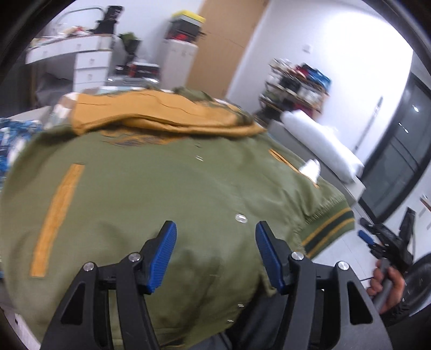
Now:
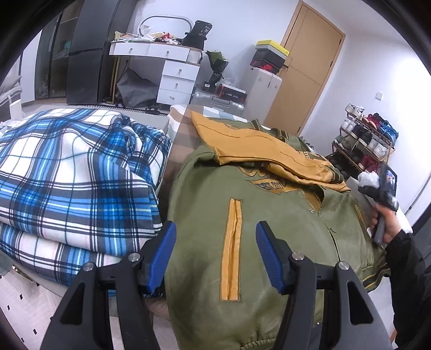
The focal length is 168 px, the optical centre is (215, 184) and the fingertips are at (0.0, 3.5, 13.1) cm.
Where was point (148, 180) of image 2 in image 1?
[3, 167]
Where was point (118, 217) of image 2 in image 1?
out of view
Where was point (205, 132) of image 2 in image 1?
[78, 109]
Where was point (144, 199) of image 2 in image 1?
out of view
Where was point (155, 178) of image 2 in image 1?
[9, 165]
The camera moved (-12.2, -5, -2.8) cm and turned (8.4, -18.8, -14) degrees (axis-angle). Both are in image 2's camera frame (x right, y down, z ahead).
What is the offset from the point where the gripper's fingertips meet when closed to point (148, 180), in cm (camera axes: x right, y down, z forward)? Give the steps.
Match in image 1: (3, 167)
Lens distortion: too large to triangulate
Estimated depth ≈ 15.2 cm
Right of the camera ≈ -6.5 cm
Down from the camera ≈ -0.4 cm
Offset = (right, down, depth) − fingertips = (-6.5, -0.4, 15.2) − (0.0, 3.5, 13.1) = (-6.5, -3.9, 2.1) cm
Is that point where the fingertips would close? no
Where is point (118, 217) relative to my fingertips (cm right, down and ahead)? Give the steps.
Match in image 1: out of view, so can't triangulate
Estimated depth ≈ 11.3 cm
Right of the camera ≈ -7.6 cm
Down from the camera ≈ 2.6 cm
Offset = (right, down, depth) − fingertips = (-7.6, 2.6, 11.3) − (0.0, 3.5, 13.1) = (-7.6, -0.9, -1.8) cm
Is that point where the fingertips would close? no
